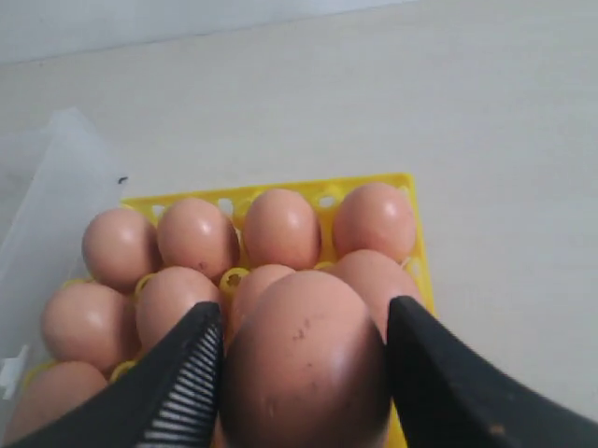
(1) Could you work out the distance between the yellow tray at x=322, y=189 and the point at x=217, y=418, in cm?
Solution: 17.4
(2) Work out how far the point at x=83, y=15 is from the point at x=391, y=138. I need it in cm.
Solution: 33.9
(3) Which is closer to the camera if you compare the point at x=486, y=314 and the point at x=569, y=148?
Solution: point at x=486, y=314
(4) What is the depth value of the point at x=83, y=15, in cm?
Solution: 46.4
